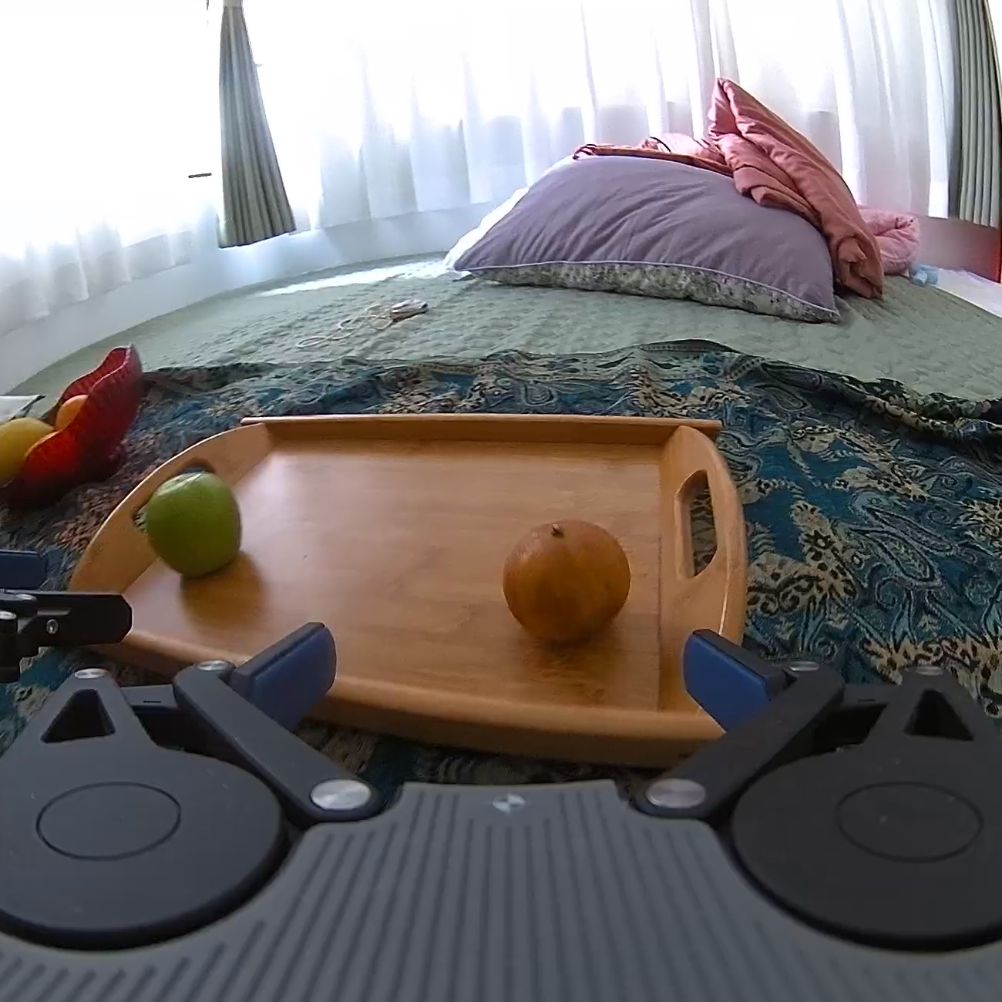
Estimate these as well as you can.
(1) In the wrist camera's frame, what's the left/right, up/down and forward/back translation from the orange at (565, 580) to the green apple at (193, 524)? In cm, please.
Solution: 18.4 to the left, 1.6 up, 5.4 forward
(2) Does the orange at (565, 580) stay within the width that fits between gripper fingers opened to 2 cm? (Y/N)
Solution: N
